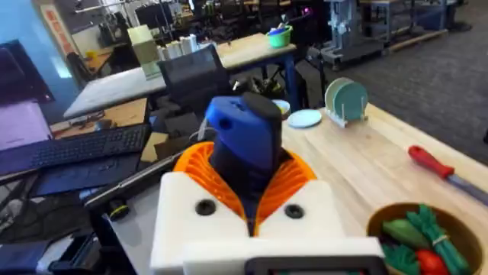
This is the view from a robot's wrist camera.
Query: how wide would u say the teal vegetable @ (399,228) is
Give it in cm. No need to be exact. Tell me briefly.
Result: Just about 3 cm.
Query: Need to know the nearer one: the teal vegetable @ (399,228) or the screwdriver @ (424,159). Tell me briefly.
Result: The teal vegetable.
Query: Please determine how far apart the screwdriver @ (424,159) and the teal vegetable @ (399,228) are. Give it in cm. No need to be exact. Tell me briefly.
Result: Estimated: 28 cm.
